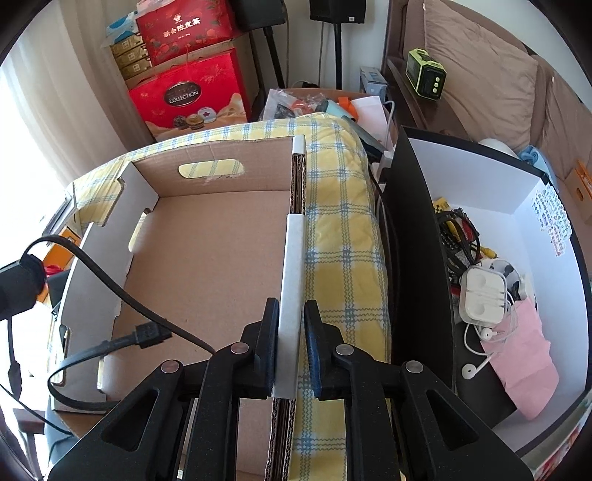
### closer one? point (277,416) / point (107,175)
Point (277,416).

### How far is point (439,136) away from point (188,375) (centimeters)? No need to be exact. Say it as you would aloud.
Thirty centimetres.

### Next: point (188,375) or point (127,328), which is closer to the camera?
Point (188,375).

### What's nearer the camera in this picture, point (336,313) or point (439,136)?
Point (336,313).

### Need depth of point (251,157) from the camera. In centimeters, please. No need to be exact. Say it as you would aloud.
Eighteen centimetres.

